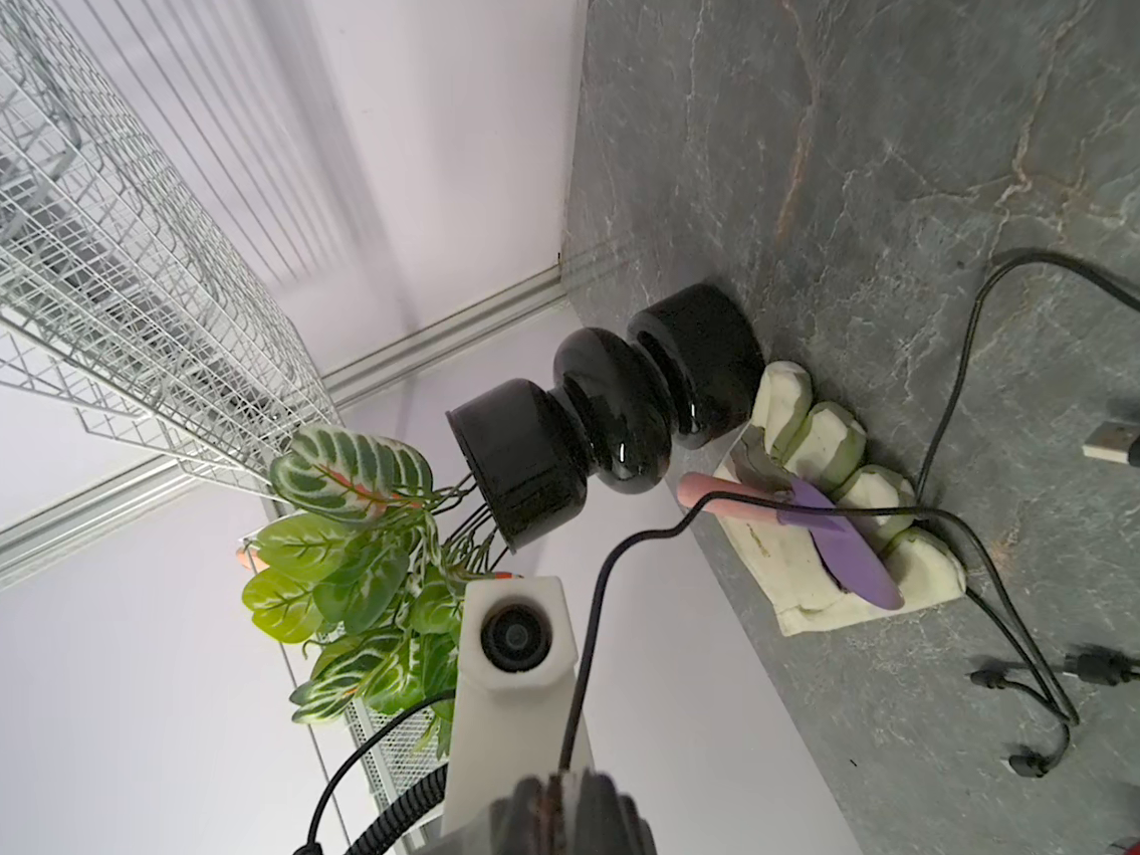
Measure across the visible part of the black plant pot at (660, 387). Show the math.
Real size ~ 9.8 cm
Opposite edges: (579, 330), (651, 486)
Apparent size = sqrt((651 - 579)**2 + (486 - 330)**2) = 172 px
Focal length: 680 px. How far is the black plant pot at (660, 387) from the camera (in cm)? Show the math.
Depth = focal length * real size / apparent size = 680 * 9.8 / 172 = 38.7 cm
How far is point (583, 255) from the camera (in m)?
0.63
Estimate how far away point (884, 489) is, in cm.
32.0
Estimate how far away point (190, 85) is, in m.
0.40
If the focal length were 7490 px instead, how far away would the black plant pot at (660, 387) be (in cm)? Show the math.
Depth = focal length * real size / apparent size = 7490 * 9.8 / 172 = 426.8 cm
